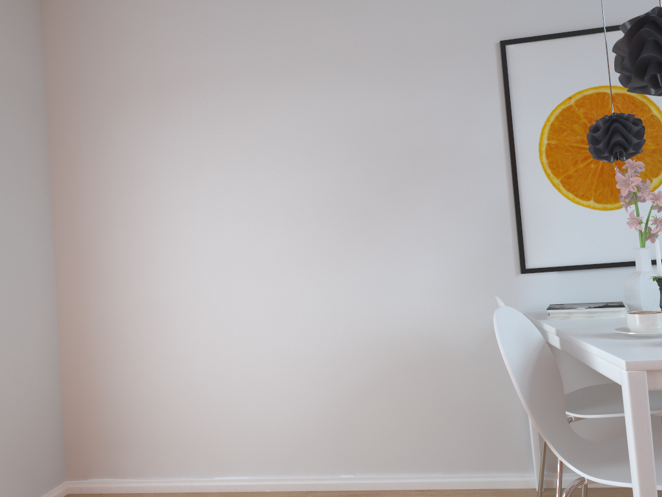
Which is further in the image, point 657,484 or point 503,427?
point 503,427

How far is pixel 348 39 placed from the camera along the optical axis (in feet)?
8.91

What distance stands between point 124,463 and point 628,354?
7.83 ft

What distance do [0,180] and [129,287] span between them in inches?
29.7

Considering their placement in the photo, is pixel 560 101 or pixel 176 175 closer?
pixel 560 101

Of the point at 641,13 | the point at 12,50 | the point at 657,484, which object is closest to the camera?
the point at 657,484

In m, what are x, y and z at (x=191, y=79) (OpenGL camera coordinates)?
(-0.61, 0.81, -2.84)

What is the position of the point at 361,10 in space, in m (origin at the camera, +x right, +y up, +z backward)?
(0.22, 1.10, -2.71)

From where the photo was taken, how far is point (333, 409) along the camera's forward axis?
105 inches

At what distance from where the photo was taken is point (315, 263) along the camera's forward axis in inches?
107

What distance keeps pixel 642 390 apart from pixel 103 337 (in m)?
2.40

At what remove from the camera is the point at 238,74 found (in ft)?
9.18

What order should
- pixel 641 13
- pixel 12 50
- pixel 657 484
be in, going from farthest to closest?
pixel 12 50 → pixel 641 13 → pixel 657 484

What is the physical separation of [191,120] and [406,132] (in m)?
1.05

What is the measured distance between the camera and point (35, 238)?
9.18 feet

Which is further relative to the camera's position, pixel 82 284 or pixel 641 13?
pixel 82 284

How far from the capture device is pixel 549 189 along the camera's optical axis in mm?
2535

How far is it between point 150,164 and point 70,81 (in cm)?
62

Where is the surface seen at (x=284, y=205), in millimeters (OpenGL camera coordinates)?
(-139, 175, -2739)

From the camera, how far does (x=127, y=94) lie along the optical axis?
289 centimetres

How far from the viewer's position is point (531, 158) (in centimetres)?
255

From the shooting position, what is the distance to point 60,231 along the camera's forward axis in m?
2.93

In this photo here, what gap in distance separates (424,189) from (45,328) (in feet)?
6.40
